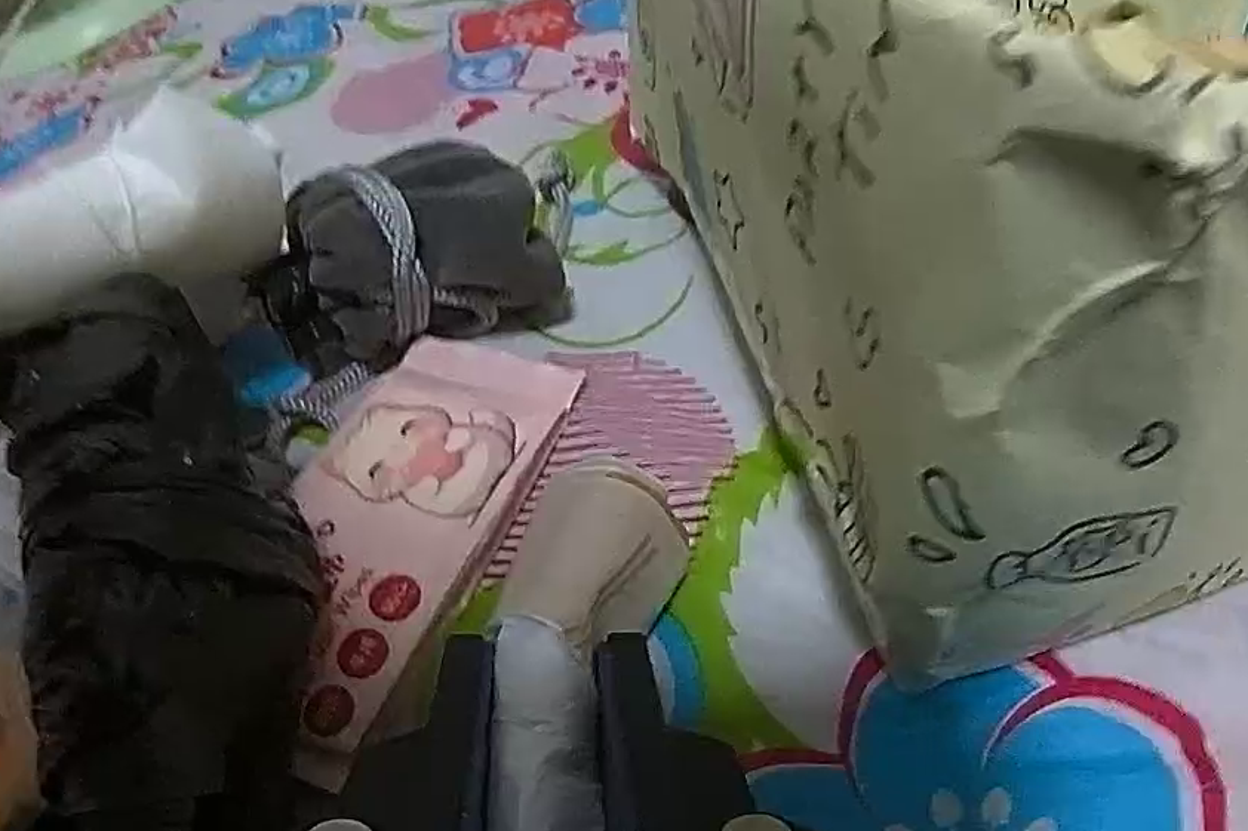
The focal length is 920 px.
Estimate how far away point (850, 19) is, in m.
0.077
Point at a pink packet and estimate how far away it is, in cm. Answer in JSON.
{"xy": [436, 452], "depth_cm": 16.5}
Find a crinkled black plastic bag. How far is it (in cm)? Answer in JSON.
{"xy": [172, 579], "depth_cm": 10.8}
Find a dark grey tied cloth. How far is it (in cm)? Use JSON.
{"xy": [411, 245], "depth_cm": 17.5}
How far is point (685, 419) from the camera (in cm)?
17.1
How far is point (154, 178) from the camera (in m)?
0.147
